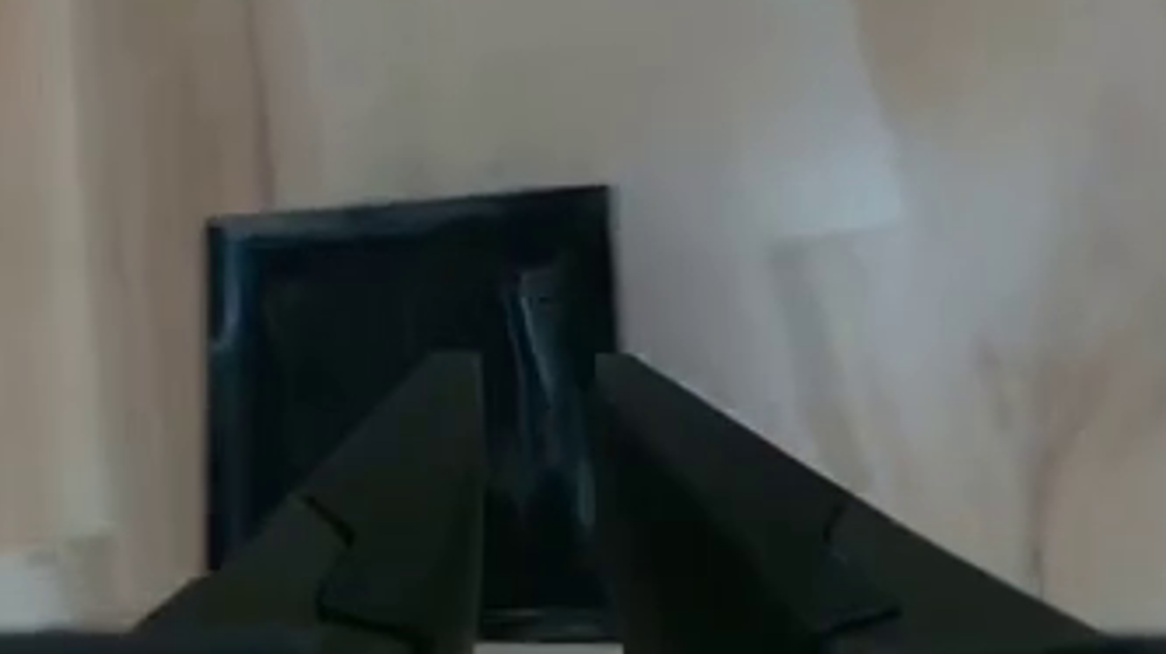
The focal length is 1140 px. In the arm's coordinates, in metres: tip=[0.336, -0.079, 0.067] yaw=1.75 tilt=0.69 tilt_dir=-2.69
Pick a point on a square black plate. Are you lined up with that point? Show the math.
Square black plate: at (351, 288)
Going straight down, the gripper lands at: (603, 454)
Offset right in the picture ≈ -0.036 m
Offset up in the picture ≈ 0.024 m
Picture right, in the arm's axes = (cos(yaw), sin(yaw)) = (cos(1.75), sin(1.75)) = (-0.178, 0.984)
Picture up, in the arm's axes = (-sin(yaw), cos(yaw)) = (-0.984, -0.178)
Move = offset right * picture right + offset up * picture up = -0.036 * (-0.178, 0.984) + 0.024 * (-0.984, -0.178) = (-0.017, -0.040) m
New position = tip + move = (0.336, -0.079) + (-0.017, -0.040) = (0.319, -0.119) m
Distance to move = sqrt((-0.017)^2 + (-0.040)^2) = 0.043 m
Lined up (within 0.02 m)? 0.043 >= 0.02, so no
